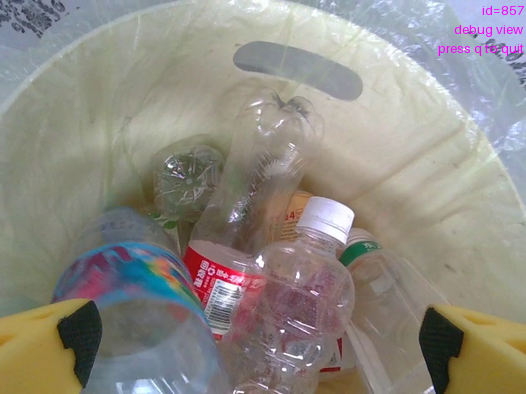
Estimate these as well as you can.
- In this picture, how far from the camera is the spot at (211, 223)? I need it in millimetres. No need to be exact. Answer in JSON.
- {"result_mm": 228}
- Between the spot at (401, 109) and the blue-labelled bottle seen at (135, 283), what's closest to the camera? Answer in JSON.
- {"result": "blue-labelled bottle seen at (135, 283)"}
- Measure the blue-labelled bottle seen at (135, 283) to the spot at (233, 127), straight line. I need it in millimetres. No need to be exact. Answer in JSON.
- {"result_mm": 168}
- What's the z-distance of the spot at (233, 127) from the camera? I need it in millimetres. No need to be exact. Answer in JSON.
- {"result_mm": 270}
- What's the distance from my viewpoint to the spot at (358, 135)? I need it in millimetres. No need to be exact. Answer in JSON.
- {"result_mm": 240}
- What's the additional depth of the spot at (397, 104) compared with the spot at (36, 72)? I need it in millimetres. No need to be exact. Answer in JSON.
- {"result_mm": 84}
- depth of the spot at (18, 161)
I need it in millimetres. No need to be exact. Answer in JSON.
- {"result_mm": 126}
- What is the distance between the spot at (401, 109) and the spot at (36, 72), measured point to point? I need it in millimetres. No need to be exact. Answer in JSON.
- {"result_mm": 195}
